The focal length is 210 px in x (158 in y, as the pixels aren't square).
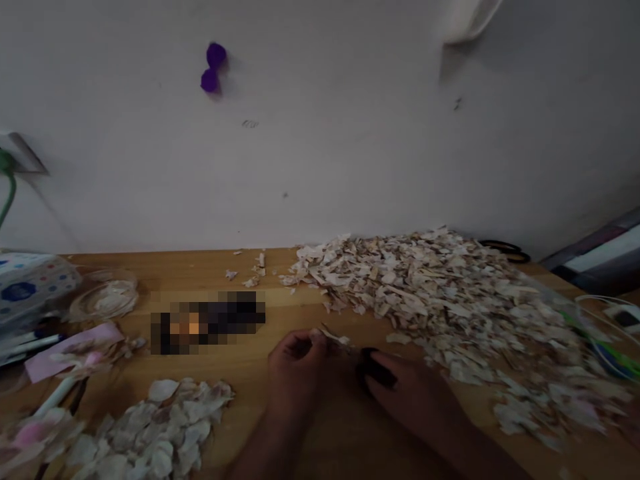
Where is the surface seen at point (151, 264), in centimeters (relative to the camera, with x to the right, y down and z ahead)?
(-36.2, 7.0, 39.4)

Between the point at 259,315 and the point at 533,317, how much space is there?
0.490 m

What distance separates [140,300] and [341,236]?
0.450m

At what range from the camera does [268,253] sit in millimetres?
505

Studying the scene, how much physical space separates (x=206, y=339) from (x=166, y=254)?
26.8cm

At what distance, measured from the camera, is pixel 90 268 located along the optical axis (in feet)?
1.142

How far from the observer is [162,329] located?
0.286 meters

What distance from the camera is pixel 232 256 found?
470 mm

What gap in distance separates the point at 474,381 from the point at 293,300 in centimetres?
29.2

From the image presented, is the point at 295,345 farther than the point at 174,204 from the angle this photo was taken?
No

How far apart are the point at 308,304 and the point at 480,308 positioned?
0.996 ft

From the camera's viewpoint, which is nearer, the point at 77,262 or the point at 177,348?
the point at 177,348

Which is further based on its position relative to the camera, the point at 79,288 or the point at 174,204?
the point at 174,204

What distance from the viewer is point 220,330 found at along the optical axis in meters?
0.322

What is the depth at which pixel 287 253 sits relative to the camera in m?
0.519

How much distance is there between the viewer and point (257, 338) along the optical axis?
334 mm

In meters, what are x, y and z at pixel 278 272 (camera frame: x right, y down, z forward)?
(-0.094, 0.095, 0.457)

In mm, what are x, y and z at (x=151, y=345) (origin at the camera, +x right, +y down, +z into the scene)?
(-254, 213, 277)

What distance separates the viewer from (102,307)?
295 mm

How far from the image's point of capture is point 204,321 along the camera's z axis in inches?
12.29

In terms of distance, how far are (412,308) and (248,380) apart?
299 mm
